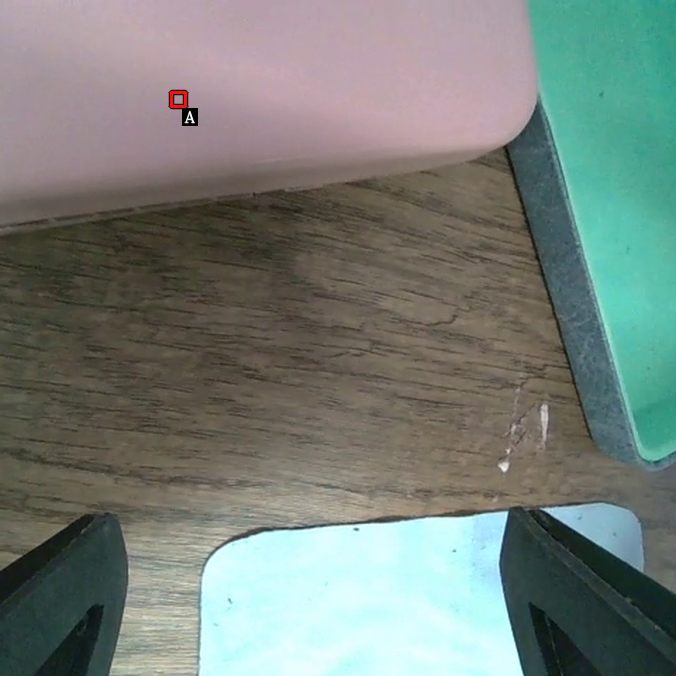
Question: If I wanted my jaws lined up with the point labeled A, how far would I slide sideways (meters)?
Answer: left: 0.023

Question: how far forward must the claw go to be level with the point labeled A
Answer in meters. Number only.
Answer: 0.031

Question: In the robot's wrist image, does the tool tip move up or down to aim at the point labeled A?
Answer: up

